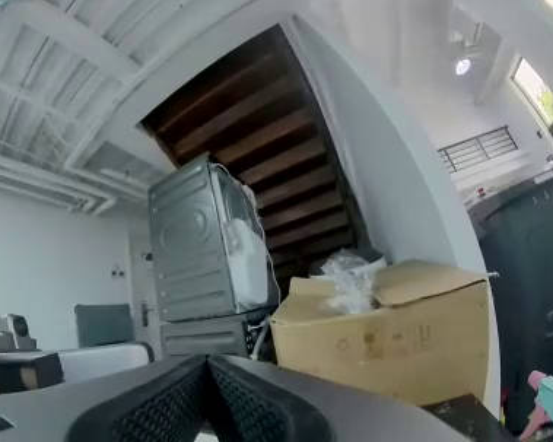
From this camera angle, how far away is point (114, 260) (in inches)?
81.47

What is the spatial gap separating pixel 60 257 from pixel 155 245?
1.524 m

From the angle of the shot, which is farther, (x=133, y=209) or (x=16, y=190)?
(x=133, y=209)

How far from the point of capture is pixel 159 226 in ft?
3.592

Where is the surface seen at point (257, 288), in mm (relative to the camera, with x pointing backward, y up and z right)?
(-1012, -316, -82)

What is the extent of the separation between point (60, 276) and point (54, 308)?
1.088 feet

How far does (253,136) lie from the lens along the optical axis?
184.8 centimetres

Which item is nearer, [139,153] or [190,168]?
[190,168]

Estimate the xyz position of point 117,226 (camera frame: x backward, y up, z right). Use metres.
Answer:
(-2.258, -0.039, -1.942)

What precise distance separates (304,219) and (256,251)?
1.324 metres

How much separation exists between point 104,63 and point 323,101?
173.1cm

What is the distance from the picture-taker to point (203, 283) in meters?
0.933

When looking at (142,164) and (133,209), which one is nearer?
(142,164)

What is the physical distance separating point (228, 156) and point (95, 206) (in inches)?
63.19

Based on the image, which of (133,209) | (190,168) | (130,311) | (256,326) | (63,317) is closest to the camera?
(256,326)

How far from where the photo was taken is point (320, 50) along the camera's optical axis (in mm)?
1199

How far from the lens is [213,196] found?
40.76 inches

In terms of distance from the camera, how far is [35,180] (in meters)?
1.266

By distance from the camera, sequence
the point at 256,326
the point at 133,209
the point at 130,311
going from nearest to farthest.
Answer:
the point at 256,326 < the point at 130,311 < the point at 133,209

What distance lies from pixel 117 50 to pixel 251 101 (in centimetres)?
105.1

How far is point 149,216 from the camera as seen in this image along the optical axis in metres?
1.143

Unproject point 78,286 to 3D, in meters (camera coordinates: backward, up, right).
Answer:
(-1.564, -0.642, -1.954)

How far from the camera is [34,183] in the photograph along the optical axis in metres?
1.268
